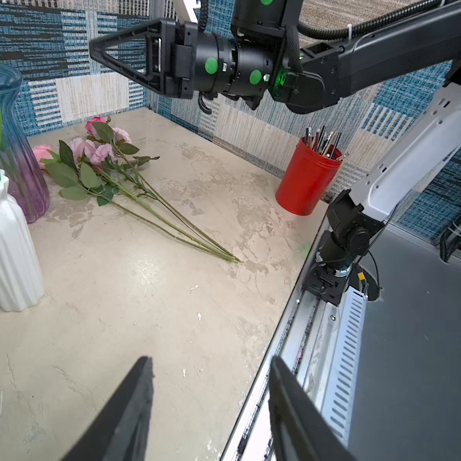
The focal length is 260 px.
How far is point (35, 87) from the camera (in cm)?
65.5
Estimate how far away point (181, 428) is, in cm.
30.0
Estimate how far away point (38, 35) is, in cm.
61.1
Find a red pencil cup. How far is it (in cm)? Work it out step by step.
Location: (310, 171)
Edges: (285, 209), (319, 154)
Span in the image = √((319 - 285)² + (209 - 154)²) = 65 px
Real span ≈ 14.9 cm
Distance = focal length · real span / span in the image = 260 · 14.9 / 65 = 59.6 cm
